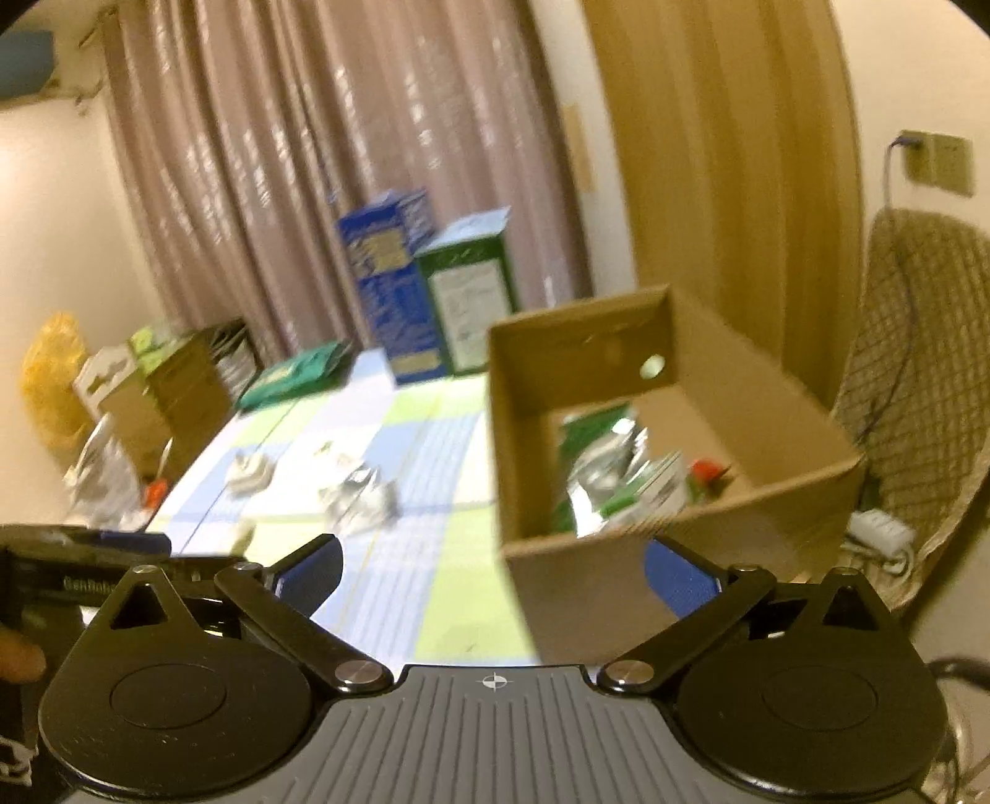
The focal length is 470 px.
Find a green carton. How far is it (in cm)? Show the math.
Location: (465, 266)
Endpoints: (431, 302), (513, 284)
Size in the image = √((513 − 431)² + (302 − 284)²) = 84 px
Actual size ≈ 11.1 cm
Depth = focal length × actual size ÷ size in the image = 470 × 11.1 ÷ 84 = 62.1 cm
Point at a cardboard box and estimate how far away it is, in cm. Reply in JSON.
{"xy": [383, 235], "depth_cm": 55.8}
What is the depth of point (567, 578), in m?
0.21
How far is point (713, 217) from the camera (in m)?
0.65
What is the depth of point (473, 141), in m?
1.26
